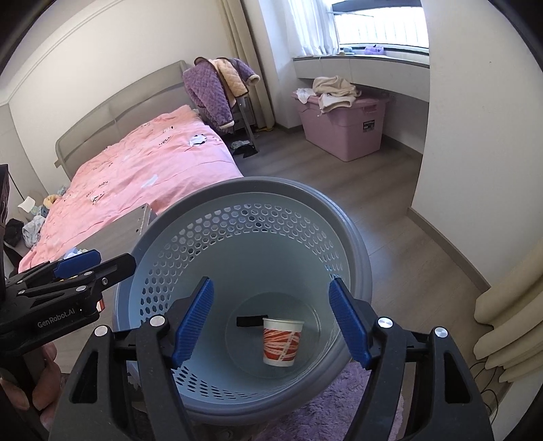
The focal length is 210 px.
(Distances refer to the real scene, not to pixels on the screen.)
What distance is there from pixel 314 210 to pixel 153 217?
30.5 centimetres

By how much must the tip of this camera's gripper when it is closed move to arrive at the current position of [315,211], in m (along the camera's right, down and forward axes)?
(0.044, -0.054, 0.087)

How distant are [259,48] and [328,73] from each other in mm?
850

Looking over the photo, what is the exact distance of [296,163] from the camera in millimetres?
1515

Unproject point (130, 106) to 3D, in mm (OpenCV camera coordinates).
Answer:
(-1500, -1282, 1544)

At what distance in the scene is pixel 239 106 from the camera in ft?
4.774

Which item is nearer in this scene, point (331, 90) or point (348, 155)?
point (331, 90)

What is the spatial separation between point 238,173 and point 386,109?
1.472m

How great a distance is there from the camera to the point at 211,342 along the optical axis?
1.049 feet

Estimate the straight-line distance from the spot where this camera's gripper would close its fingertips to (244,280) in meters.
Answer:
0.246

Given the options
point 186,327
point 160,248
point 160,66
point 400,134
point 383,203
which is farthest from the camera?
point 160,66

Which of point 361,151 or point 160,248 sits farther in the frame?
point 361,151

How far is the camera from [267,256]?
0.330 metres

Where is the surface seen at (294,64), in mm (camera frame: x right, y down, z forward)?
(208, -1480, 1462)

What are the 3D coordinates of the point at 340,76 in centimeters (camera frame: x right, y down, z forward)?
(47.0, -104.0, 109.8)

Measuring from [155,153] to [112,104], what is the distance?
5.318ft

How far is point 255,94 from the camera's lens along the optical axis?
183.9cm

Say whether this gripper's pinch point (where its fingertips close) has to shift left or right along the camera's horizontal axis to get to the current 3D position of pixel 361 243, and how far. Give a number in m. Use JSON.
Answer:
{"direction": "right", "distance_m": 0.073}

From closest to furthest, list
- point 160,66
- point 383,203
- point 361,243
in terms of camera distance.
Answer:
point 361,243, point 383,203, point 160,66

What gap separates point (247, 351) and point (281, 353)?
0.078 m

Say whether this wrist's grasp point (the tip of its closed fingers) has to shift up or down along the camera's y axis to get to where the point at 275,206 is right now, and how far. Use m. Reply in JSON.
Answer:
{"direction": "up", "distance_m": 0.063}

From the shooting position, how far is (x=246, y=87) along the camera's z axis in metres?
1.228

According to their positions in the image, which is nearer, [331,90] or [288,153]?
[331,90]

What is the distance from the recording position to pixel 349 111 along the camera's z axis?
1090mm

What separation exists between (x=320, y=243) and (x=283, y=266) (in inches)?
4.46

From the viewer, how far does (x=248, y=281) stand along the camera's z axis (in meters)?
0.369

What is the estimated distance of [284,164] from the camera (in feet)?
5.055
